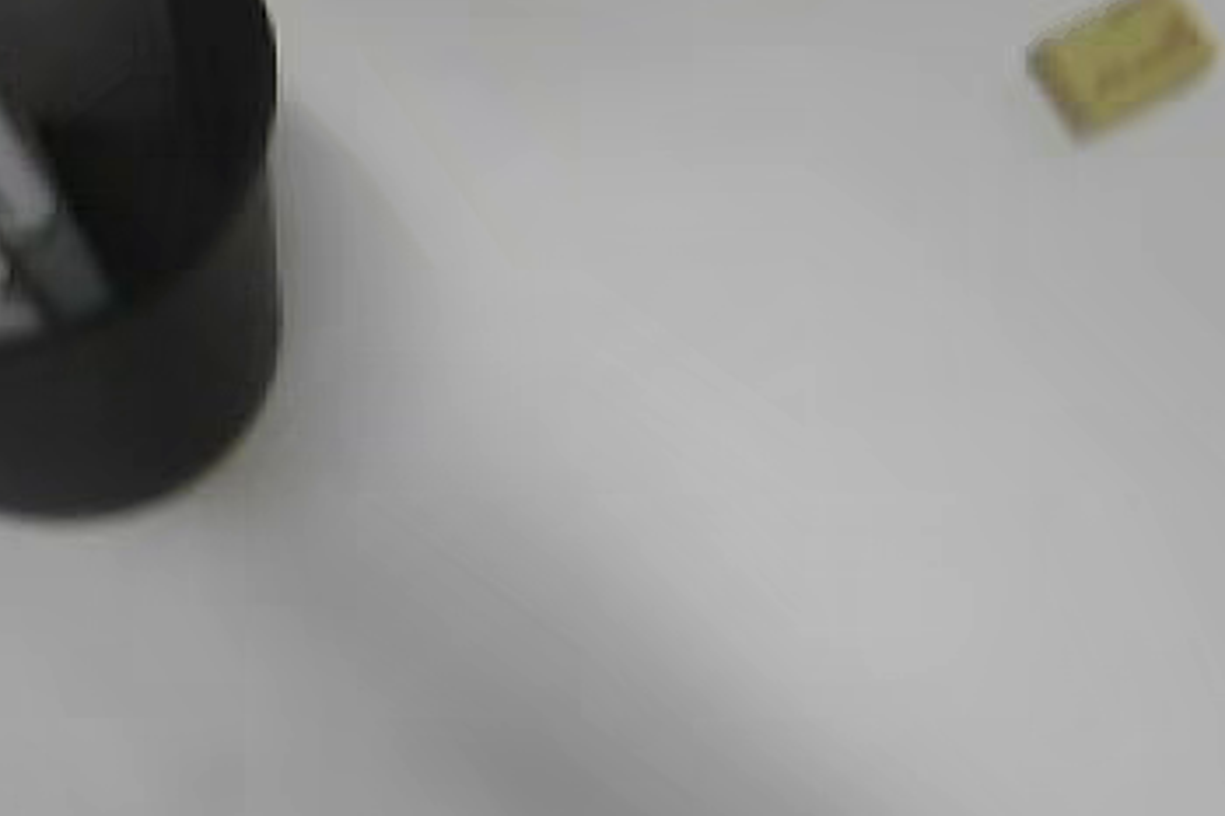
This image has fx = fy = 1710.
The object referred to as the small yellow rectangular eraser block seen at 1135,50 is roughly 31mm long.
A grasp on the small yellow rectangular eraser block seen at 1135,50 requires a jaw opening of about 20mm.
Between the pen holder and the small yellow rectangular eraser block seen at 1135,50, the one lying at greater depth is the small yellow rectangular eraser block.
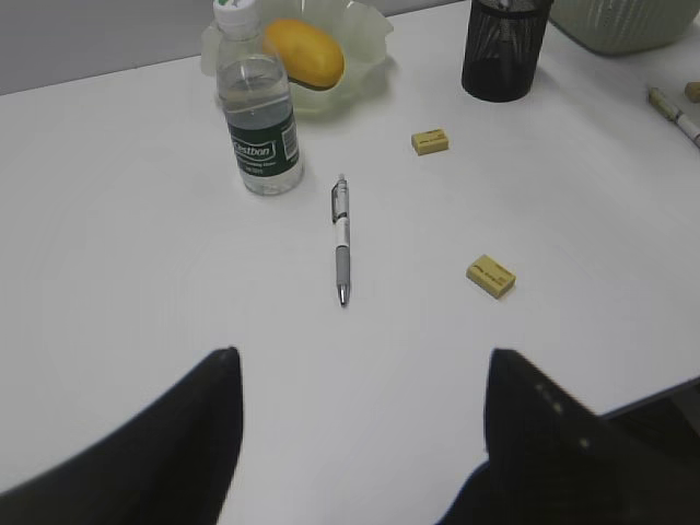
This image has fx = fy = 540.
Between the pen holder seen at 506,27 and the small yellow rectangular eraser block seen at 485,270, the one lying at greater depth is the pen holder.
